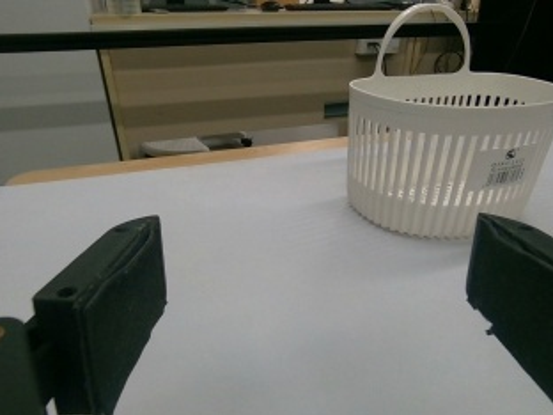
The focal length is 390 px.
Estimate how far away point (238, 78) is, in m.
1.406
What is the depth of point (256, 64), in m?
1.397
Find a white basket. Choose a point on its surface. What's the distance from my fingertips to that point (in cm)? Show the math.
Where the fingertips would meet: pixel (310, 238), depth ≈ 11.4 cm
White basket: pixel (452, 132), depth ≈ 24.2 cm
Forward = object depth − fingertip depth = 24.2 − 11.4 = 12.8 cm
Right of the fingertips ≈ 10.1 cm
Down from the fingertips ≈ -5.8 cm
Distance = √(forward² + right² + down²) = √(12.8² + 10.1² + (-5.8)²) = 17.3 cm
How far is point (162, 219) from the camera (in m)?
0.321
